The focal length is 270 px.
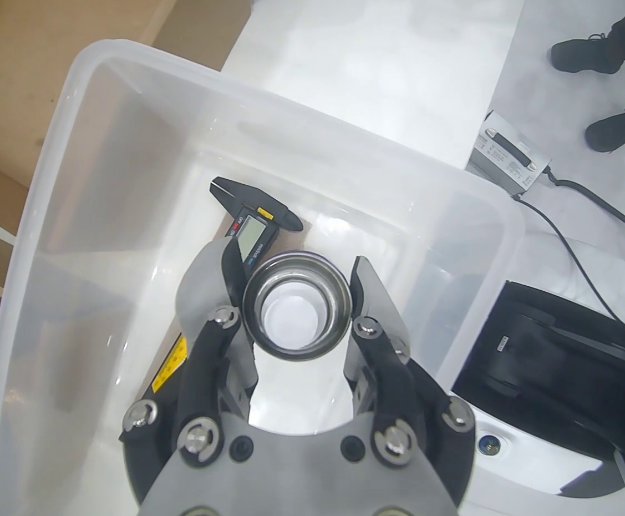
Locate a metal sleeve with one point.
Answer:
(335, 317)

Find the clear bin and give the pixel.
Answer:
(335, 122)

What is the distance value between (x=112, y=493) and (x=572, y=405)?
887 millimetres

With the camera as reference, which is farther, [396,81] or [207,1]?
[396,81]

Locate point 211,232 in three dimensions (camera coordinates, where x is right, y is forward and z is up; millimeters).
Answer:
(-78, 200, 19)

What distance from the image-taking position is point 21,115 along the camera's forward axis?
194 millimetres

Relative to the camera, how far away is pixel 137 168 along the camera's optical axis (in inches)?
5.87

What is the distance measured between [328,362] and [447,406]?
138 millimetres

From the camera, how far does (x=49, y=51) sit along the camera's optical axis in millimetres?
192

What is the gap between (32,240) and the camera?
10.6cm

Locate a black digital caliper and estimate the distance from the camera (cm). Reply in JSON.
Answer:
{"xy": [252, 222], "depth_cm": 18.2}

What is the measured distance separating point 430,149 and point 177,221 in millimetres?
198

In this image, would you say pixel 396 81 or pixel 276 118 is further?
pixel 396 81

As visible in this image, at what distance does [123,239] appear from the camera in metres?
0.16

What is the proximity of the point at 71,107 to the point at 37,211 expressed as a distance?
0.157 ft

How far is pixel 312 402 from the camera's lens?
207 mm

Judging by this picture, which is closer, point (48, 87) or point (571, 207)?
point (48, 87)

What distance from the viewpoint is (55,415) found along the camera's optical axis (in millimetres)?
154

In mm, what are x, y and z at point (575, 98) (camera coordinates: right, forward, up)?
(904, 872, 548)

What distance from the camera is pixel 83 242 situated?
0.13m
